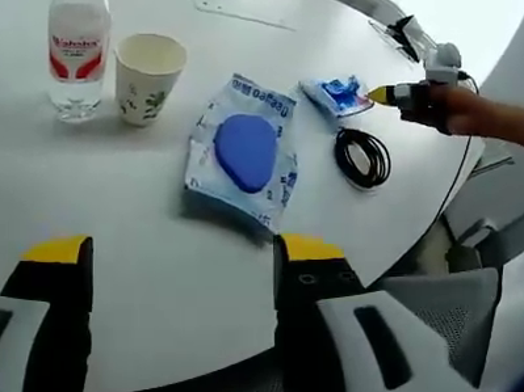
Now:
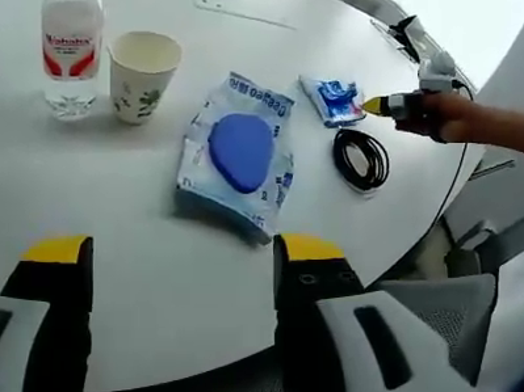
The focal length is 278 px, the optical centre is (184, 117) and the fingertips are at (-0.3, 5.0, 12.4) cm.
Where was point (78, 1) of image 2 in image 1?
[85, 4]
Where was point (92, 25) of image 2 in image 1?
[99, 27]
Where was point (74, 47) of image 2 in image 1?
[81, 50]
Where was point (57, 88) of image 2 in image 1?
[63, 90]
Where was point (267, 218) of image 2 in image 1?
[273, 217]
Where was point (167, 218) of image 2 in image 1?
[174, 218]
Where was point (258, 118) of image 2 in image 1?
[261, 119]
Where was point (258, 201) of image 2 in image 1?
[263, 200]
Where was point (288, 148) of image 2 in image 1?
[291, 148]
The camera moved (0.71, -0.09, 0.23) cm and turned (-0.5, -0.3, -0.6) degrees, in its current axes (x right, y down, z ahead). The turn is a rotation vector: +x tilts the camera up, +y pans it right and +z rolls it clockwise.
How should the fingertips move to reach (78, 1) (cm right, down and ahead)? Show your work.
Same point in image 1: (85, 4)
Lens distortion: too large to triangulate
Estimated depth ≈ 18.4 cm
Right of the camera ≈ -7.9 cm
Down from the camera ≈ -8.6 cm
From the fingertips = (right, down, depth) - fingertips = (-7.9, -8.6, 18.4) - (-0.3, 5.0, 12.4) = (-7.6, -13.6, 6.0) cm
Would the fingertips close on that exact spot? no
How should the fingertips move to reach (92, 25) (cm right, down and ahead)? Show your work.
Same point in image 1: (99, 27)
Lens distortion: small
With the camera's turn undone = (99, 27) rotated by (0.5, 0.3, 0.6) degrees = (101, 24)
Shift in x = 101 - 92 = 9 px, too small to triangulate
Estimated depth ≈ 20.1 cm
Right of the camera ≈ -7.2 cm
Down from the camera ≈ -7.2 cm
From the fingertips = (right, down, depth) - fingertips = (-7.2, -7.2, 20.1) - (-0.3, 5.0, 12.4) = (-6.9, -12.2, 7.7) cm
Would the fingertips close on that exact spot? no
